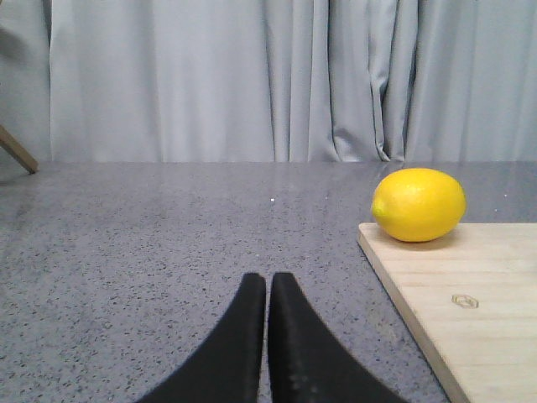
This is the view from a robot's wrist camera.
Is the gripper to the left of the lemon in the image? (yes/no) -> yes
